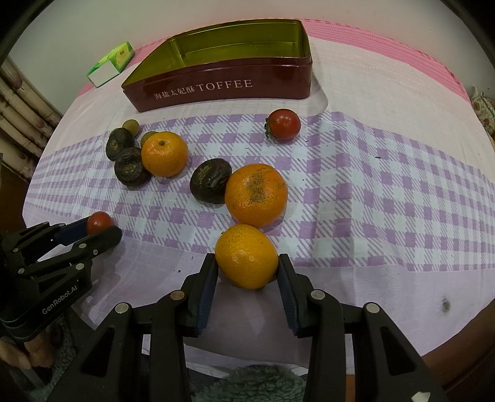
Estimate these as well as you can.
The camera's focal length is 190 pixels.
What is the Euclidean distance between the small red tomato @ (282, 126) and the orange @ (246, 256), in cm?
10.3cm
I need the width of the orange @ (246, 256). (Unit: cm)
3.9cm
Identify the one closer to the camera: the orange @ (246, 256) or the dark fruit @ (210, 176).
The orange
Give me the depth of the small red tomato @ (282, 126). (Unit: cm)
13.9cm
